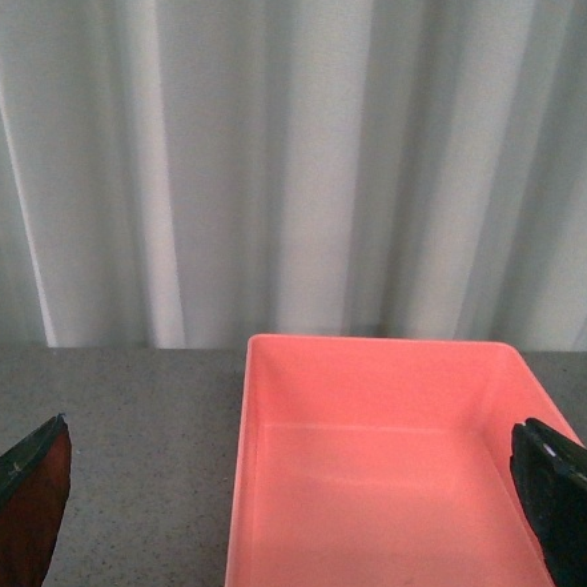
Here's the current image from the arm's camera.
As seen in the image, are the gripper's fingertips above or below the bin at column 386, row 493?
The gripper's fingertips appear above the bin at column 386, row 493 in the image.
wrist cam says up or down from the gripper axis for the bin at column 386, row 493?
Aiming the end effector at the bin at column 386, row 493 requires, in the camera image, a move down.
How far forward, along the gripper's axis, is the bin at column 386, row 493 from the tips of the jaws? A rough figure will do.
The approach-axis offset between the TCP and the bin at column 386, row 493 is 252 millimeters.
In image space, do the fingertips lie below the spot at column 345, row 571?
No.
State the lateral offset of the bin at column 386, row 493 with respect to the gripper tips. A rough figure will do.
I need to move sideways to line up with the bin at column 386, row 493, and the move is 123 millimeters right.
